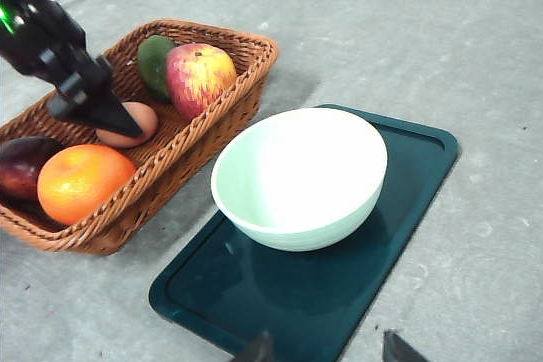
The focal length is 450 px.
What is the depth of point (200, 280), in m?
0.359
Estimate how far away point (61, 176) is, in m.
0.359
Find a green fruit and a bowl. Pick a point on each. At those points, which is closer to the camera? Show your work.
Green fruit: pixel (153, 50), depth: about 47.7 cm
Bowl: pixel (298, 180), depth: about 39.5 cm
Comparison: 39.5 < 47.7
Closer to the camera: bowl
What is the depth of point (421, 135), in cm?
42.2
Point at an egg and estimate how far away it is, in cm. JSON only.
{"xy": [142, 114], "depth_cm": 45.0}
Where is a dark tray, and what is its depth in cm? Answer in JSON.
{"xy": [229, 287], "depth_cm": 35.1}
